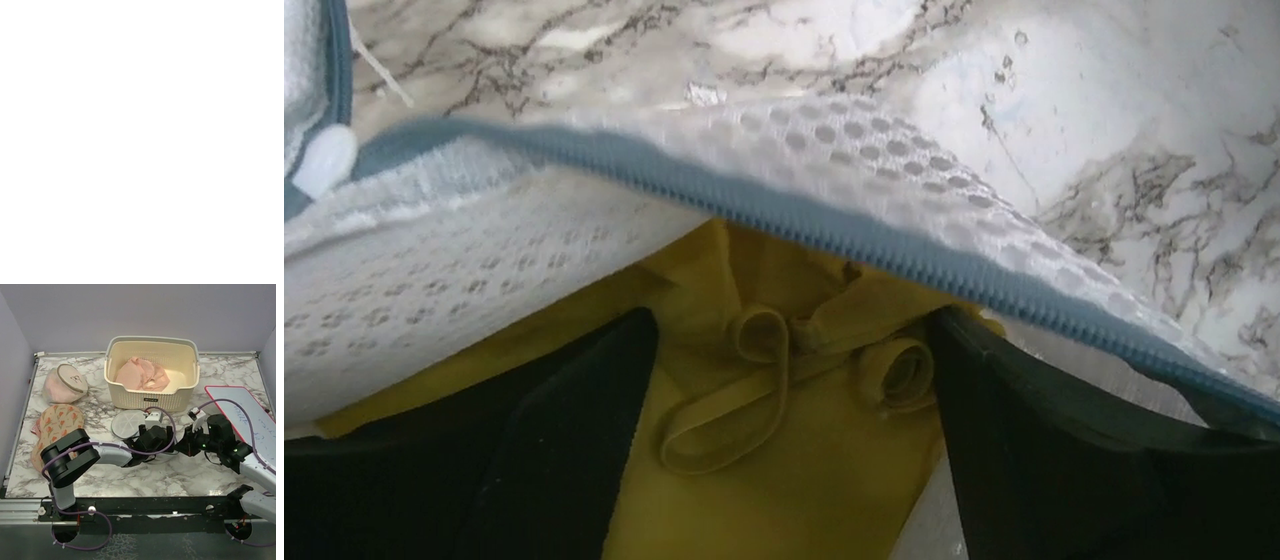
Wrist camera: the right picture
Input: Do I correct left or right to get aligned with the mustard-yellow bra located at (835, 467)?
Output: I'd say right.
